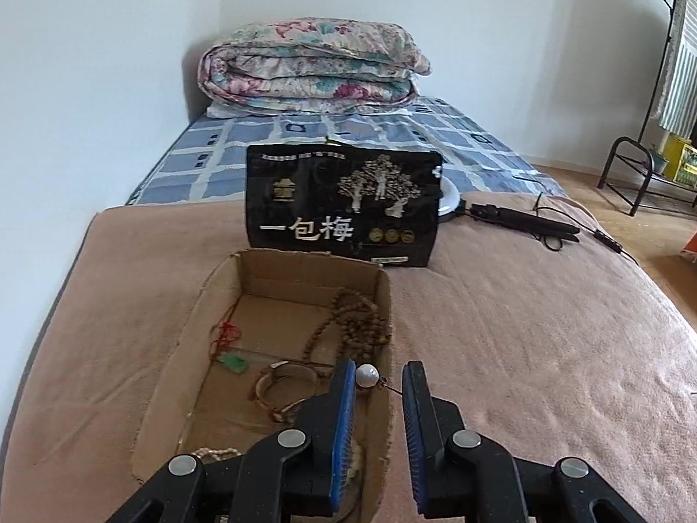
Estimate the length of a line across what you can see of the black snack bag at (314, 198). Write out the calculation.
Real size ≈ 23.5 cm
Endpoints: (245, 192), (438, 210)
Size in pixels = √((438 - 245)² + (210 - 192)²) = 194 px
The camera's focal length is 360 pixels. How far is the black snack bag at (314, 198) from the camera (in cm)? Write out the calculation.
Distance from the camera = focal length · real size / size in pixels = 360 · 23.5 / 194 = 43.6 cm
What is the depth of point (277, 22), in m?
0.87
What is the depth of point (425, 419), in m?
0.09
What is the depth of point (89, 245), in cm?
40.7
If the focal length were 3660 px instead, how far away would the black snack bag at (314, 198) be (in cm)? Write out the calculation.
Distance from the camera = focal length · real size / size in pixels = 3660 · 23.5 / 194 = 443.4 cm
